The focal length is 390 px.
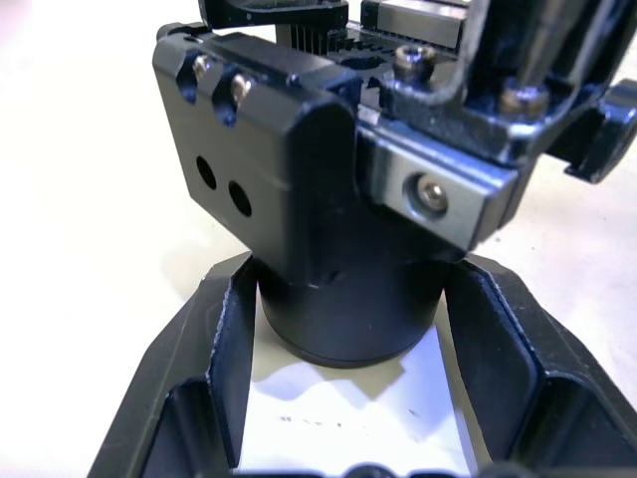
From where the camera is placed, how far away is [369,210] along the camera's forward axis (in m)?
0.06

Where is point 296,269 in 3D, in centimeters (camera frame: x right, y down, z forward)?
(-0.3, 0.5, 6.0)

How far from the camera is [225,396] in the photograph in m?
0.06

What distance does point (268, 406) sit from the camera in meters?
0.09

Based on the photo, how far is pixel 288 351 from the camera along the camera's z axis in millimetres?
96

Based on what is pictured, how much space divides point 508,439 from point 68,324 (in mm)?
104

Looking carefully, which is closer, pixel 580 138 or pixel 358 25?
pixel 580 138

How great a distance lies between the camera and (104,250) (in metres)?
0.12

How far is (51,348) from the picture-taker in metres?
0.10

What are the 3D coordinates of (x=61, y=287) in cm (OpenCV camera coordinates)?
(-7.3, 1.4, 11.0)

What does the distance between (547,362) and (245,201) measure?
0.173 ft

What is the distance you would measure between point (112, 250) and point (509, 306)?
0.11 metres

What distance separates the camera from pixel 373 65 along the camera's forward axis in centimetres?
6.9

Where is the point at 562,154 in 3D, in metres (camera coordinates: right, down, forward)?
(0.039, -0.013, 0.062)

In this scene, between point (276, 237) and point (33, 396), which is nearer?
point (276, 237)

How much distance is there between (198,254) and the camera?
11.6 centimetres

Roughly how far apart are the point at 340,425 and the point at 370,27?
0.08 m

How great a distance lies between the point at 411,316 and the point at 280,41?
0.06 meters

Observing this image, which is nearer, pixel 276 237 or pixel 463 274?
pixel 276 237

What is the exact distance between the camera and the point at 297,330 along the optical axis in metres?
0.08

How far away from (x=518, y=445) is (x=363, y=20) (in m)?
0.08
